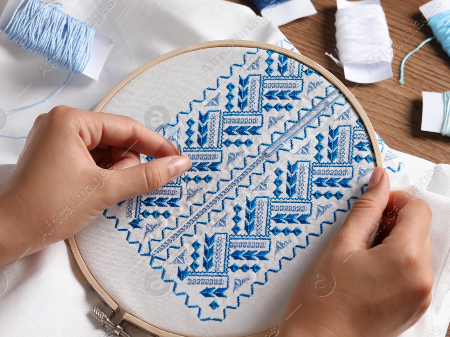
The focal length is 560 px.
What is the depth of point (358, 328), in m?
0.310
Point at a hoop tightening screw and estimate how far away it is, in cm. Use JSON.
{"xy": [109, 323], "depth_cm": 33.5}
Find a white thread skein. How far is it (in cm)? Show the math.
Pixel: (363, 35)
Opposite edges: (348, 7), (377, 62)
Span in pixels = sqrt((377 - 348)^2 + (62 - 7)^2) = 62 px
Physical span: about 4.5 cm
Distance = focal length * physical span / span in pixels = 560 * 4.5 / 62 = 40.6 cm
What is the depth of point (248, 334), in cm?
32.3
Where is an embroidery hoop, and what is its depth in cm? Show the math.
Pixel: (129, 78)
Opposite edges: (147, 333), (281, 47)
Span in pixels = sqrt((281 - 147)^2 + (333 - 47)^2) = 316 px
Physical span: about 18.7 cm
Distance = focal length * physical span / span in pixels = 560 * 18.7 / 316 = 33.1 cm
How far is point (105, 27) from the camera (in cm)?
39.9
